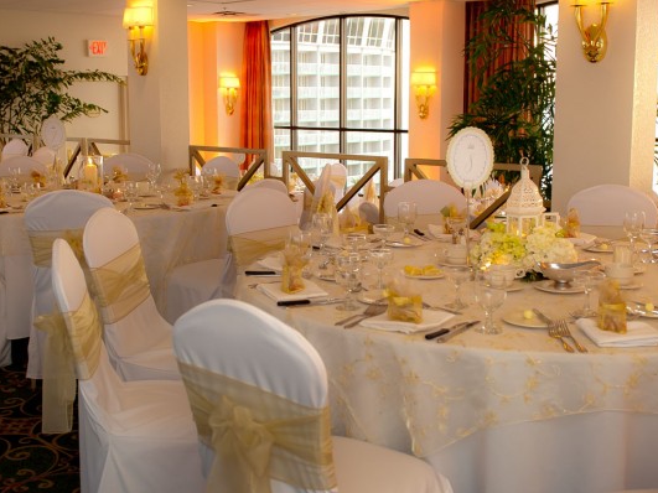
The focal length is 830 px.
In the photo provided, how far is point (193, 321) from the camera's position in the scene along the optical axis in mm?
2043

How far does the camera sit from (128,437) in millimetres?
2700

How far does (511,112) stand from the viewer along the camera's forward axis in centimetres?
664

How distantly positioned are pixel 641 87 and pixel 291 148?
33.6 ft

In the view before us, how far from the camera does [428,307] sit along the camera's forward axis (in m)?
2.87

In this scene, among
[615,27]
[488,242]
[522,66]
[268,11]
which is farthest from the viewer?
[268,11]

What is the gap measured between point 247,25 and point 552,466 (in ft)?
44.5

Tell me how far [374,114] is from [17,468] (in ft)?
36.7

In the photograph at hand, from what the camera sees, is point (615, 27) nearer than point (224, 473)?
No

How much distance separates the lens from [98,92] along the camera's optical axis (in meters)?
13.8

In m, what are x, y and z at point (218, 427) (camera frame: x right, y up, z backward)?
(-0.27, -0.45, -2.05)

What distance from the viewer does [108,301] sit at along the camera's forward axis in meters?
3.24

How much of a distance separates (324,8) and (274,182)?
26.0 feet

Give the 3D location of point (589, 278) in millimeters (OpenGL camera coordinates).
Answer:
(994, -120, -3202)

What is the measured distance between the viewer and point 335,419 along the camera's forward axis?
271 cm

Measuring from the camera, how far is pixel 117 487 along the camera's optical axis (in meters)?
2.72

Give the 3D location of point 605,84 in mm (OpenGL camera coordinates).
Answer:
(1777, 1042, -5351)

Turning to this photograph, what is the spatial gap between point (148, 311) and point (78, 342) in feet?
3.17

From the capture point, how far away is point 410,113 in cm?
1202

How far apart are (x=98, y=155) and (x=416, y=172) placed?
15.7 feet

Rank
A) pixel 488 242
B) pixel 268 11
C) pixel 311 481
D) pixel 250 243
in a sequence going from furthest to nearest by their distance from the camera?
1. pixel 268 11
2. pixel 250 243
3. pixel 488 242
4. pixel 311 481

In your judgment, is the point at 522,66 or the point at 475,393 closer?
the point at 475,393
